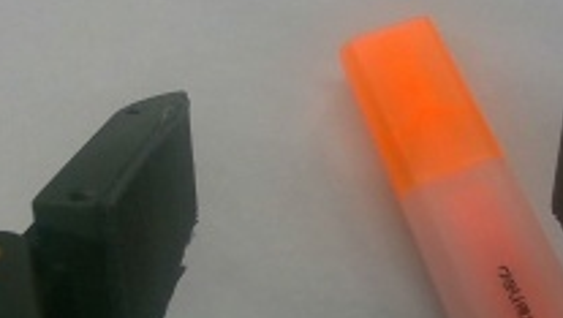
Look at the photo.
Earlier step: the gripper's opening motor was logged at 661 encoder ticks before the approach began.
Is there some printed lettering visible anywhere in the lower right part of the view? Yes, there is some dark lettering there.
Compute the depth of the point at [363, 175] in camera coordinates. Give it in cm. 14.0
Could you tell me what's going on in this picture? An orange highlighter with a bright cap and a paler, translucent body lies on a plain light grey surface. A dark gripper finger reaches in from the left, and a sliver of another dark part shows at the right edge.
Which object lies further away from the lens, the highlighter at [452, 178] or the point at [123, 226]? highlighter at [452, 178]
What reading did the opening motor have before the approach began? It was logged at 661 encoder ticks.
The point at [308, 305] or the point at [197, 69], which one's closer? point at [308, 305]
